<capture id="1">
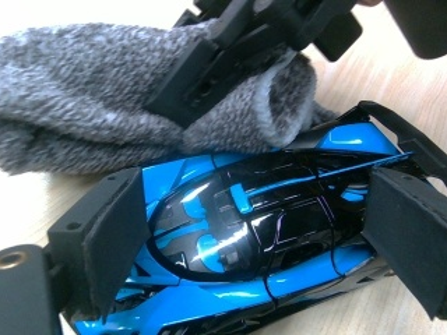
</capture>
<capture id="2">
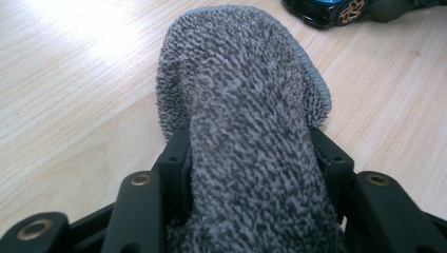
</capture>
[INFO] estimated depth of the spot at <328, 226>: 6.2 centimetres
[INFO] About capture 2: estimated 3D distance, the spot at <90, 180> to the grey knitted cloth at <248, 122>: 8.6 centimetres
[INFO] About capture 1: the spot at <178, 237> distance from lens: 10.4 centimetres
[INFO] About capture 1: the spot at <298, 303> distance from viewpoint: 10.1 centimetres
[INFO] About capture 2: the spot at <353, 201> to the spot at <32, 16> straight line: 22.8 centimetres
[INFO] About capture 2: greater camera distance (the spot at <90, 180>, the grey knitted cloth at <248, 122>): The spot at <90, 180>
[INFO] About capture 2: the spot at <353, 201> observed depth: 6.7 centimetres
